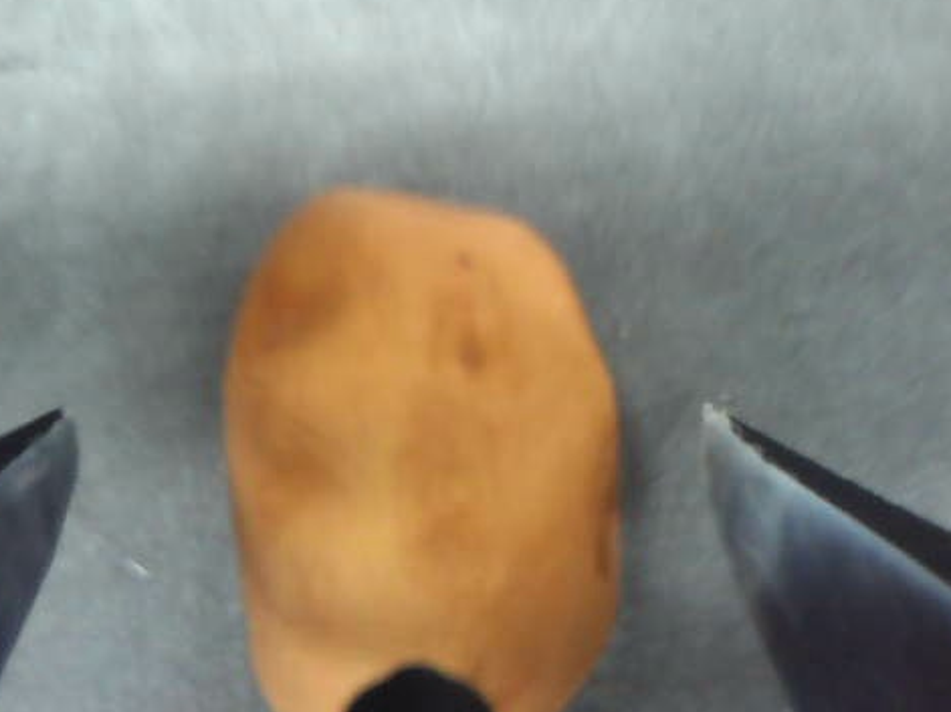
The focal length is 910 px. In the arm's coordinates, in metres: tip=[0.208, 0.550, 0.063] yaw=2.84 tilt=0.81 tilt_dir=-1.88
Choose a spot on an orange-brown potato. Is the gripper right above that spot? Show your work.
Orange-brown potato: at (410, 362)
Where the gripper would land: (404, 432)
Error right in the picture ≈ 0.000 m
Error up in the picture ≈ 0.005 m
Picture right, in the arm's axes = (cos(yaw), sin(yaw)) = (cos(2.84), sin(2.84)) = (-0.955, 0.297)
Picture up, in the arm's axes = (-sin(yaw), cos(yaw)) = (-0.297, -0.955)
Move = error right × picture right + error up × picture up = 0.000 × (-0.955, 0.297) + 0.005 × (-0.297, -0.955) = (-0.001, -0.005) m
New position = tip + move = (0.208, 0.550) + (-0.001, -0.005) = (0.207, 0.545) m
Length of the move = √((-0.001)² + (-0.005)²) = 0.005 m
Lined up (within 0.02 m)? 0.005 < 0.02, so yes
